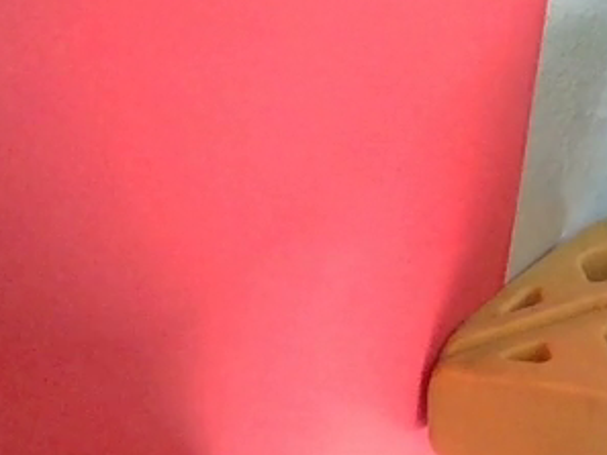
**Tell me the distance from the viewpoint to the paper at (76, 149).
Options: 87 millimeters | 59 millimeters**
59 millimeters

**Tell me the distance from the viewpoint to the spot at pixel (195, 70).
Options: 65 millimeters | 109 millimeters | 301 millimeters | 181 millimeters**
65 millimeters

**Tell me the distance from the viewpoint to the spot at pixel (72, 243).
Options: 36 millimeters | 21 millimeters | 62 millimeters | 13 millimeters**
62 millimeters

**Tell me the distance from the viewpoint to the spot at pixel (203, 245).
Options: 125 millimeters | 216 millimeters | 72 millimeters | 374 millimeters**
72 millimeters

